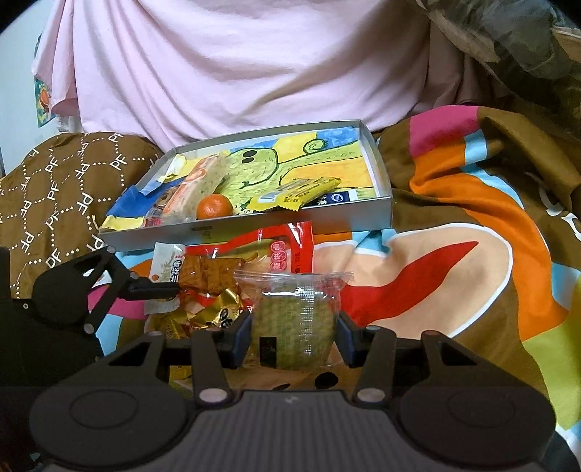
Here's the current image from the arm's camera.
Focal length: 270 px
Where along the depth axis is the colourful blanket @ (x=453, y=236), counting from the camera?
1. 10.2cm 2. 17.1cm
2
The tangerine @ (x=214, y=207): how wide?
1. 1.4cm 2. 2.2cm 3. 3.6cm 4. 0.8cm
3
